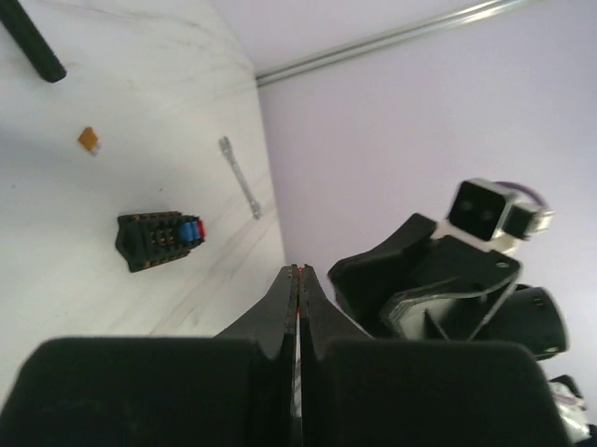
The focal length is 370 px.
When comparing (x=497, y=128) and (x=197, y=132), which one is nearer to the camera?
(x=197, y=132)

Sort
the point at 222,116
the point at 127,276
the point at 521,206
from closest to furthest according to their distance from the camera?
the point at 521,206 → the point at 127,276 → the point at 222,116

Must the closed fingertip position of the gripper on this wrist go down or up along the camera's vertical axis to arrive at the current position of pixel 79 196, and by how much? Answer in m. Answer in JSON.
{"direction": "up", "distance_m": 0.041}

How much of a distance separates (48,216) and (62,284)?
0.162 feet

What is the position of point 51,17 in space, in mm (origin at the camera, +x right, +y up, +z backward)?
(-203, 171, -298)

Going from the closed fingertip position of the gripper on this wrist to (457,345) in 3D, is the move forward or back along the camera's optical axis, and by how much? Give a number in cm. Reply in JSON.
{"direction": "back", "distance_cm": 11.6}

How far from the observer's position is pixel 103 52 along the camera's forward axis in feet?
1.15

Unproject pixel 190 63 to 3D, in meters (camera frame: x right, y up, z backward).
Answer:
(-0.161, 0.241, -0.542)

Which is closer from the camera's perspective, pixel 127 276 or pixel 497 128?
pixel 127 276

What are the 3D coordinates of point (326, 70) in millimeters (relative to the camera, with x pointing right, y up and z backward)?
(67, 382, -895)

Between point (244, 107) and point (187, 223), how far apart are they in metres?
0.45

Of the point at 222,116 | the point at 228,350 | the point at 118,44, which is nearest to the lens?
the point at 228,350

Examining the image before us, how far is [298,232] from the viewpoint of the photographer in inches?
33.69

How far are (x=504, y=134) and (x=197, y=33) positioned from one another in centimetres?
65.3

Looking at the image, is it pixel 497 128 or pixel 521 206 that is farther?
pixel 497 128

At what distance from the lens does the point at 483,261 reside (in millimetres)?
253

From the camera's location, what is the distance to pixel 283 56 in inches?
34.93

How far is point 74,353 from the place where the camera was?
0.03 m

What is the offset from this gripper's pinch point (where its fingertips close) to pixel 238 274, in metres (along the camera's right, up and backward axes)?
(-0.086, -0.057, -0.406)

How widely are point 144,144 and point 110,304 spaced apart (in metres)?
0.18

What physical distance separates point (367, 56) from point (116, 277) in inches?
31.10

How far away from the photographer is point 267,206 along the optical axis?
76.6 cm

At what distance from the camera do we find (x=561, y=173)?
0.76 metres

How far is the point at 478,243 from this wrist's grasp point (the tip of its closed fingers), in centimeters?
19.2

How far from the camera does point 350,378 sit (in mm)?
31

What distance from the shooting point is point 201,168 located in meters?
0.51

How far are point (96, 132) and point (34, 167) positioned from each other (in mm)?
78
